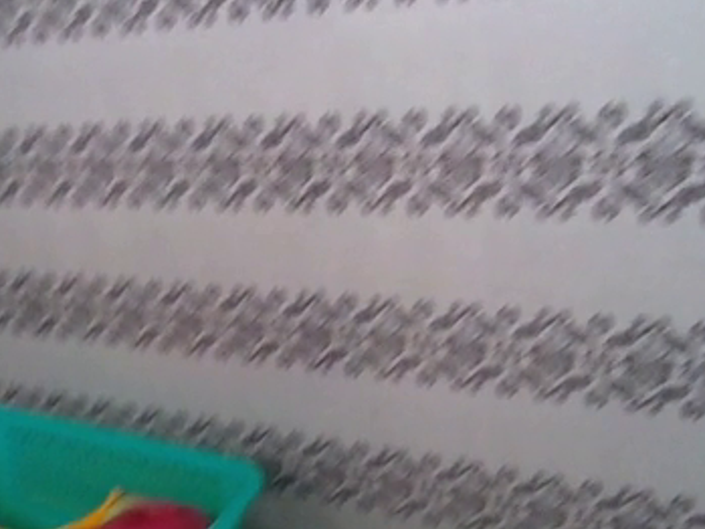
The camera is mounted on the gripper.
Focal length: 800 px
From the camera's point of view, is point (647,33) or point (637,461) farther away?
A) point (647,33)
B) point (637,461)

B

How far back from the lens is point (572,41)?
A) 0.171 metres
B) 0.243 metres
C) 0.487 metres
D) 0.344 metres

C

Which one is closer to the lens, point (273,485) or point (465,73), in this image?
A) point (465,73)
B) point (273,485)

A

How far away does point (516,499) sit from the point where this was shot?
A) 0.612 metres
B) 0.076 metres
C) 0.152 metres
D) 0.305 metres

A

Give me the depth of point (140,475).
A) 0.668 metres
B) 0.992 metres

A

